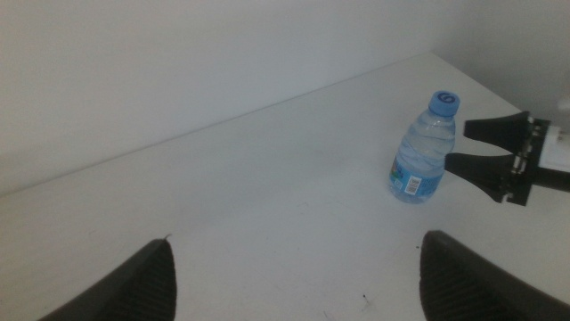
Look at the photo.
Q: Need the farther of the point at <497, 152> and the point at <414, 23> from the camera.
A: My answer is the point at <414, 23>.
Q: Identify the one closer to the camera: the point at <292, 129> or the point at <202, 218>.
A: The point at <202, 218> is closer to the camera.
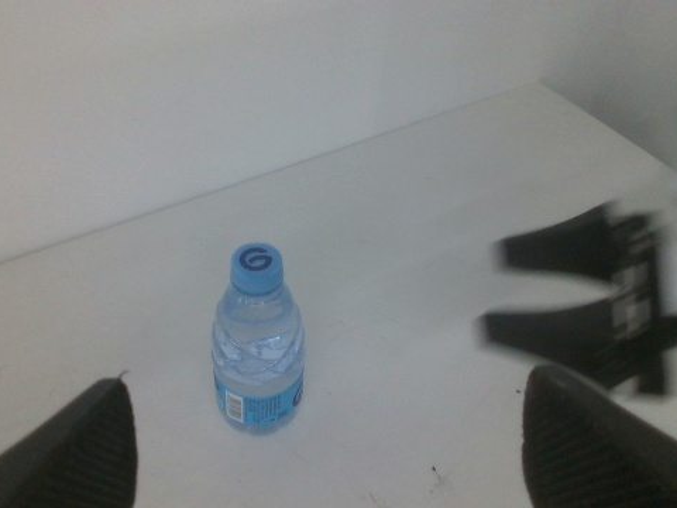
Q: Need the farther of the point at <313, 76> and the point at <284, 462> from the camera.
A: My answer is the point at <313, 76>.
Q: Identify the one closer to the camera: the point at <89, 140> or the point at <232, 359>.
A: The point at <232, 359> is closer to the camera.
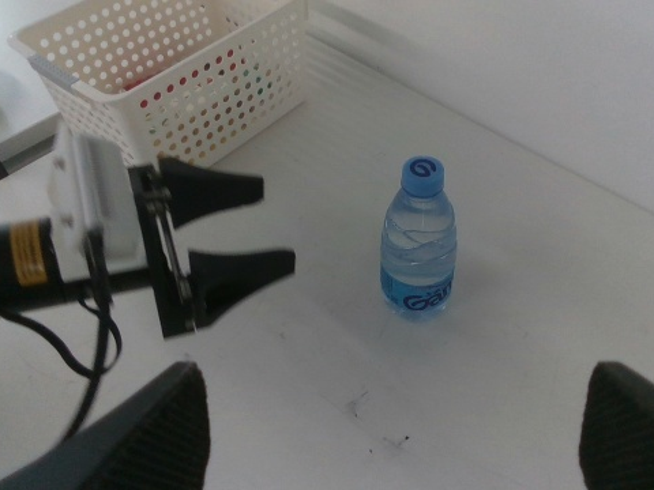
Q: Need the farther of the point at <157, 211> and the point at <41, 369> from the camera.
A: My answer is the point at <41, 369>.
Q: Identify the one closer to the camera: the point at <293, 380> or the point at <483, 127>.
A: The point at <293, 380> is closer to the camera.
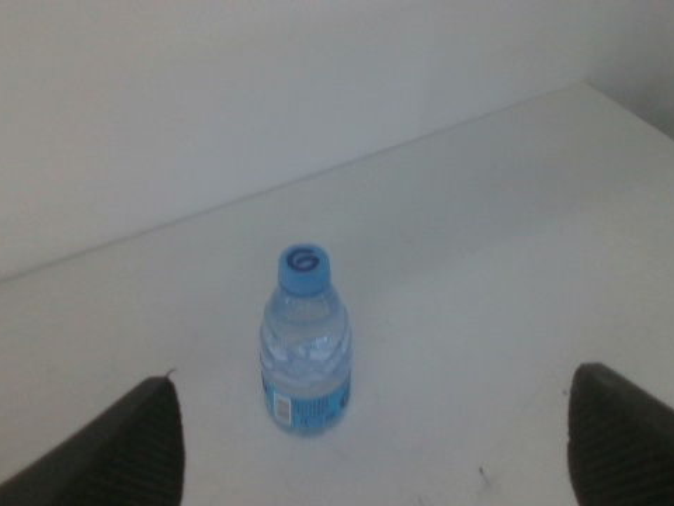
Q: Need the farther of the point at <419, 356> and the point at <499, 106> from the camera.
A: My answer is the point at <499, 106>.
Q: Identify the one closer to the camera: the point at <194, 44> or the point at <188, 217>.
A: The point at <194, 44> is closer to the camera.
